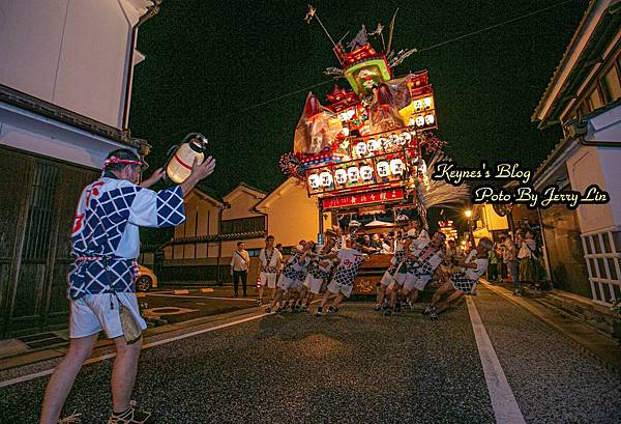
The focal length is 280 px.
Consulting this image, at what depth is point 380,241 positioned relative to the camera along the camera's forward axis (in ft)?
44.7

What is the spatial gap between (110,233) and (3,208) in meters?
4.73

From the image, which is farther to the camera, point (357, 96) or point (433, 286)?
point (357, 96)

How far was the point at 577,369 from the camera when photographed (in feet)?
10.2

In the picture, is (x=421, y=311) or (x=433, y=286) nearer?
(x=421, y=311)

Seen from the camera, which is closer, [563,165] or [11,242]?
[11,242]

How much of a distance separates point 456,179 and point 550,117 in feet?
22.6

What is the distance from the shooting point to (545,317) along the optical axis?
5.96 metres

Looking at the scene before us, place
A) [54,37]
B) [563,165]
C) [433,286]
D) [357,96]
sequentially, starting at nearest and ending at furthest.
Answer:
1. [54,37]
2. [563,165]
3. [433,286]
4. [357,96]

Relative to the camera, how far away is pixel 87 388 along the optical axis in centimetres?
278

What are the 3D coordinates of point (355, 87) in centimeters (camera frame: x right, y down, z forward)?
(270, -744, 1705)

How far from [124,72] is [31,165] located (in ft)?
11.1

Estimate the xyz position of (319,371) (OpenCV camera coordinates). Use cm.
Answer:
(10, 177, 317)

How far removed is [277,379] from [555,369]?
3033 millimetres

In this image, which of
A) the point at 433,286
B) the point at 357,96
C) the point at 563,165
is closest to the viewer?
the point at 563,165

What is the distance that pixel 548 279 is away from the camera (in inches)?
416

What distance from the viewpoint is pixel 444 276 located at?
1047cm

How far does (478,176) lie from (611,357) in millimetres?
4767

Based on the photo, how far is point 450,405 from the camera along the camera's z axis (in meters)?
2.35

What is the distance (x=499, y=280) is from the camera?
17688mm

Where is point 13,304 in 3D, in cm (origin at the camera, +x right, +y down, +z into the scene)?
(-507, 158, 487)

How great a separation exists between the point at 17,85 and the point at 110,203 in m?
5.56

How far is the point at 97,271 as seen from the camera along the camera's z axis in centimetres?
207
